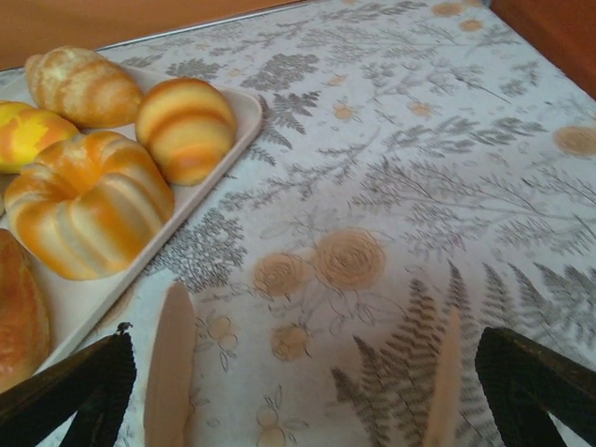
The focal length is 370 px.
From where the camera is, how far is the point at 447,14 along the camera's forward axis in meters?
0.358

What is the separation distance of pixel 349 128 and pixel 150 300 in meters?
0.180

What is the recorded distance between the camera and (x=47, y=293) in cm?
21.4

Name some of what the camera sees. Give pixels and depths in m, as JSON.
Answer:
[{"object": "striped roll", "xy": [185, 125], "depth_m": 0.233}, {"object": "pumpkin-shaped bun", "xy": [91, 200], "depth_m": 0.193}]

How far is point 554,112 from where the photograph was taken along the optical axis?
10.13 inches

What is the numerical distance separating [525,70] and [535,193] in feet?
0.433

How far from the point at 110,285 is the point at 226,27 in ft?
1.026

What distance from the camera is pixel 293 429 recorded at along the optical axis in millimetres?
159

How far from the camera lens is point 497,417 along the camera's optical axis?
0.088 m

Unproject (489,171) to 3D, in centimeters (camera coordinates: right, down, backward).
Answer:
(12.2, -3.3, -23.2)

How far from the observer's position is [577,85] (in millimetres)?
271

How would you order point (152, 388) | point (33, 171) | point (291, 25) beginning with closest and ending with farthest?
point (152, 388), point (33, 171), point (291, 25)

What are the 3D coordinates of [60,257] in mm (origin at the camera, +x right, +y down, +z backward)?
(-129, 19, -197)

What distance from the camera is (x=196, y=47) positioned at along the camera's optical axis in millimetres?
378

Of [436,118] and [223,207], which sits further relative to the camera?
[436,118]

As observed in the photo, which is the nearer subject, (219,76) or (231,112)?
(231,112)

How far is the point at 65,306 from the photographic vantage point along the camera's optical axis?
20.8cm

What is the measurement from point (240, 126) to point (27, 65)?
0.682ft
